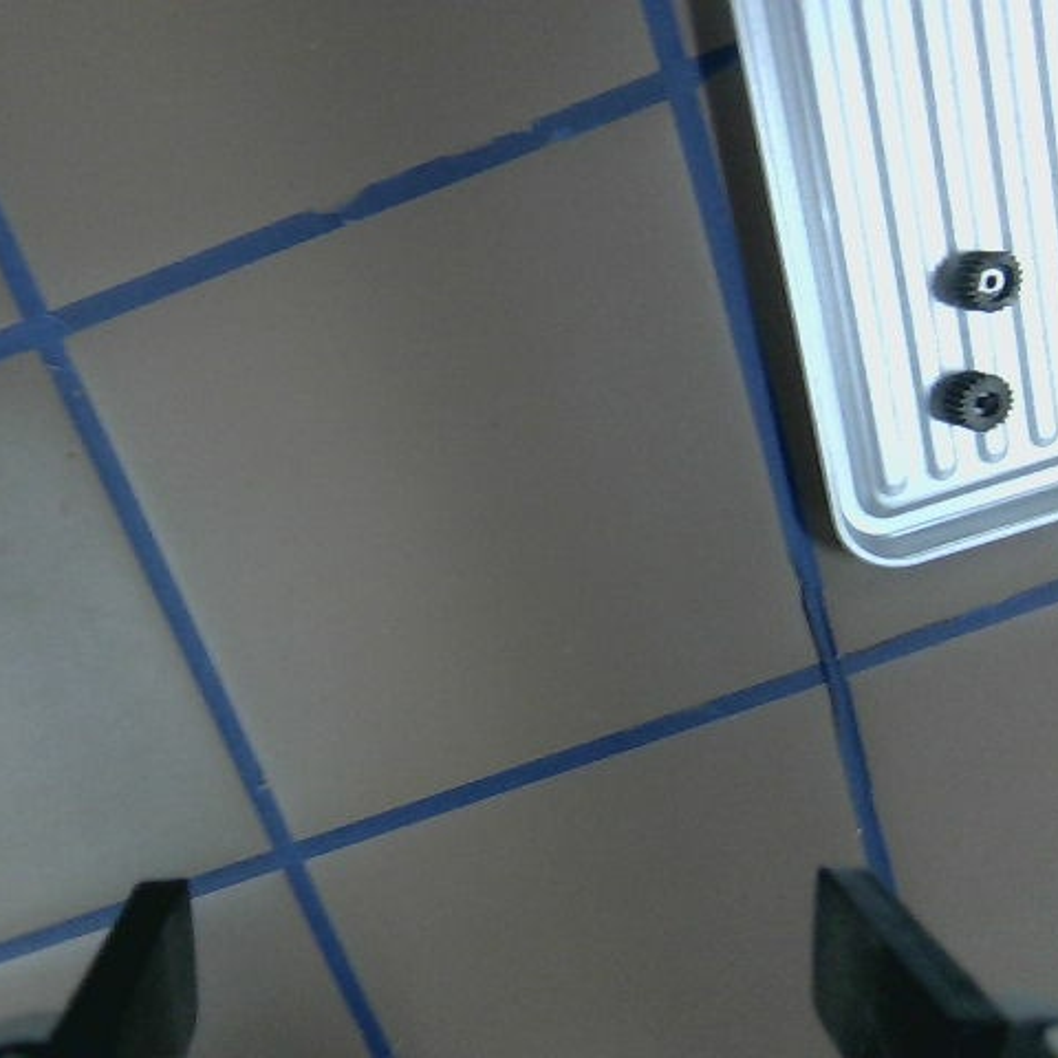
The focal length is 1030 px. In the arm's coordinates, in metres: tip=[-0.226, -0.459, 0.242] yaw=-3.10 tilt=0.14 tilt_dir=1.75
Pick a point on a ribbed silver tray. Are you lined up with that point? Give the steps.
Ribbed silver tray: at (860, 331)
Going straight down, the gripper lands at: (440, 521)
Offset right in the image ≈ 0.157 m
Offset up in the image ≈ 0.070 m
Image right, in the arm's axes = (cos(yaw), sin(yaw)) = (cos(-3.10), sin(-3.10)) = (-0.999, -0.042)
Image up, in the arm's axes = (-sin(yaw), cos(yaw)) = (0.042, -0.999)
Move = offset right × image right + offset up × image up = 0.157 × (-0.999, -0.042) + 0.070 × (0.042, -0.999) = (-0.154, -0.077) m
Target = tip + move = (-0.226, -0.459) + (-0.154, -0.077) = (-0.380, -0.536) m
Distance to move = √((-0.154)² + (-0.077)²) = 0.172 m
Lined up (within 0.02 m)? 0.172 ≥ 0.02, so no
